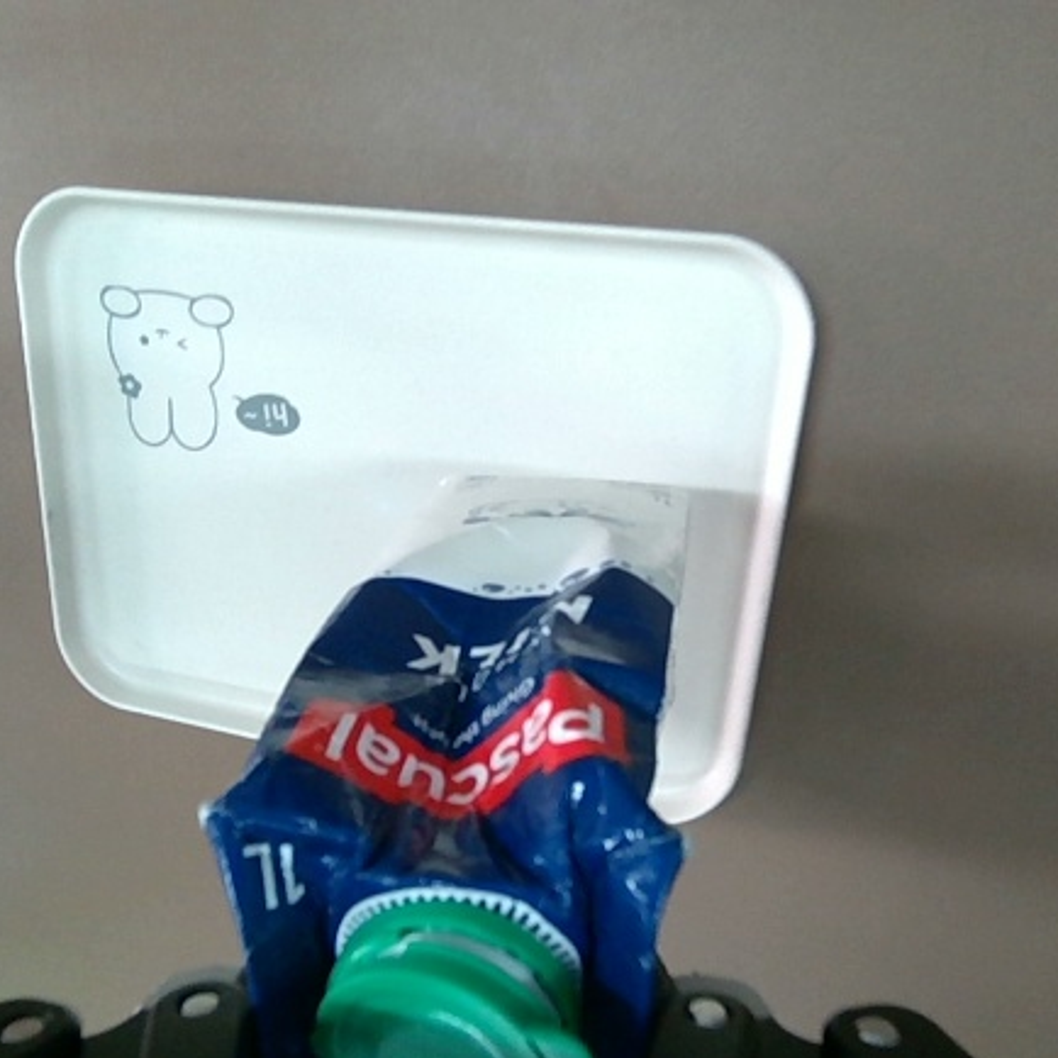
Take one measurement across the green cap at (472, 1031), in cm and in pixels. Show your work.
Actual size ≈ 3.0 cm
Endpoints: (315, 1031), (576, 1031)
Size in pixels = 576 - 315 = 261 px
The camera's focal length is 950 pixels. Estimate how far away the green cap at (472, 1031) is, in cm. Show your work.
Depth = focal length * actual size / size in pixels = 950 * 3.0 / 261 = 10.9 cm
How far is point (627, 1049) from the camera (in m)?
0.12
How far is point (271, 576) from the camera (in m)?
0.40
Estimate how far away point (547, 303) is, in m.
0.33
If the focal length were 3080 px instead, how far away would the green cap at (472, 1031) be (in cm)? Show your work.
Depth = focal length * actual size / size in pixels = 3080 * 3.0 / 261 = 35.4 cm
